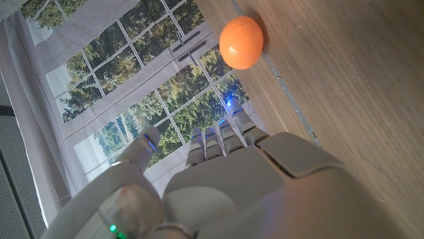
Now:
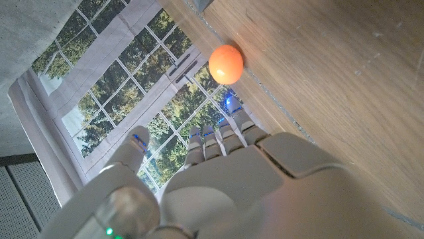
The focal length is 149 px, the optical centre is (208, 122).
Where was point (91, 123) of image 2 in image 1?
[77, 87]
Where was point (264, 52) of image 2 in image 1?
[298, 30]
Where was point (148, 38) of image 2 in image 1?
[156, 4]
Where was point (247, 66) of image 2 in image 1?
[266, 51]
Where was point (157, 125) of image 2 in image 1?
[150, 104]
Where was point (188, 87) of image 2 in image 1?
[191, 69]
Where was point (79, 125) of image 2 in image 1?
[64, 85]
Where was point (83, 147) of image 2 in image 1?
[66, 111]
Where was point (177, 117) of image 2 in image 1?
[174, 99]
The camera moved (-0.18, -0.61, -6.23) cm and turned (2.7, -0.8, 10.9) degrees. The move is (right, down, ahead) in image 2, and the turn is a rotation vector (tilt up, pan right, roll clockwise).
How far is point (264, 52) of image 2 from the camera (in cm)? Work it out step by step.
Match in image 1: (298, 30)
Lens distortion: small, but non-square pixels can throw off triangulation
Depth by eye ≈ 24.2 cm
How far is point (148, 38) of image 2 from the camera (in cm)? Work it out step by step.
Match in image 1: (156, 4)
Lens distortion: small, but non-square pixels can throw off triangulation
Depth by eye ≈ 68.2 cm
